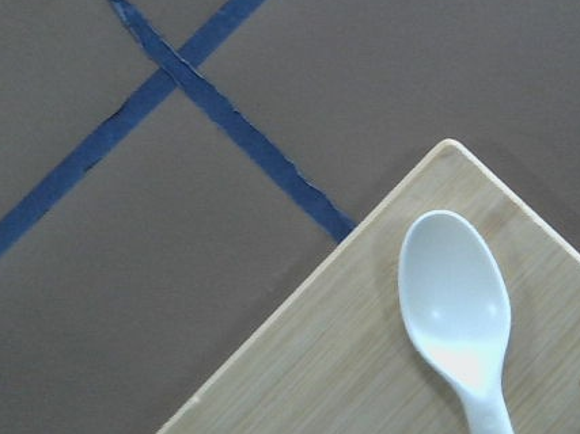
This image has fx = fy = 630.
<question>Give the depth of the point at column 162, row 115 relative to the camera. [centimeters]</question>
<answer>24.1 cm</answer>
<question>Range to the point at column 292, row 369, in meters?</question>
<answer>0.217 m</answer>
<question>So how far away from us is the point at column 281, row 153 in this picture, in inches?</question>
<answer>9.2 in</answer>
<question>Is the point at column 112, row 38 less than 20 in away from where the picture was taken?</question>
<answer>yes</answer>
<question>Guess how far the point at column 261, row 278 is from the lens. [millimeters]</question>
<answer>233 mm</answer>
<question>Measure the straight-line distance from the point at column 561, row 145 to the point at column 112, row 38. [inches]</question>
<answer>6.8 in</answer>
